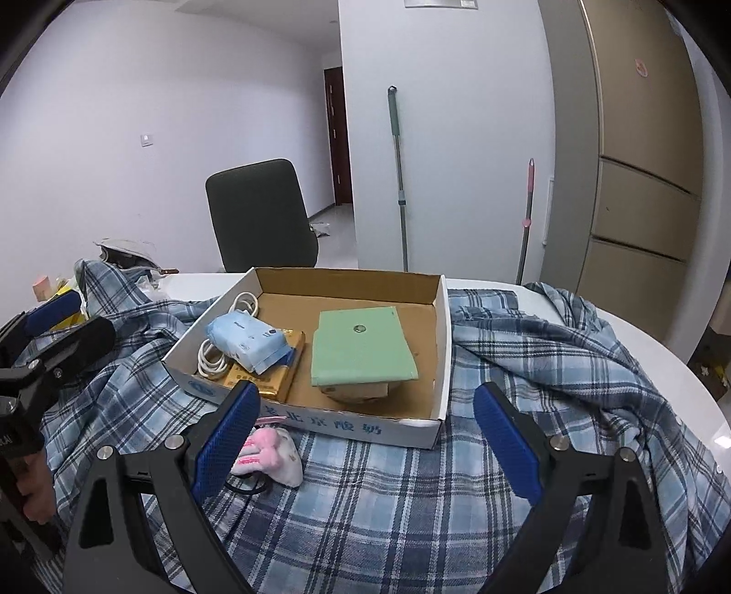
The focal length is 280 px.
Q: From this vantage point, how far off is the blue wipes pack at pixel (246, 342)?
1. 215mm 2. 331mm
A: 1.
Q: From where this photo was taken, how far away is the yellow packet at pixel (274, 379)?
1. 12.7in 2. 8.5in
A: 2.
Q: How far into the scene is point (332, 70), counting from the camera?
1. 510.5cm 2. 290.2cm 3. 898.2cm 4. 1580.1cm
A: 2.
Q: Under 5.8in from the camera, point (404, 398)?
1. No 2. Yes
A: 1.
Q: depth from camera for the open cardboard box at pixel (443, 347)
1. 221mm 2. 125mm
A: 1.
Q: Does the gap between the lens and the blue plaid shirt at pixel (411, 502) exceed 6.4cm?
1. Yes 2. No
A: 1.
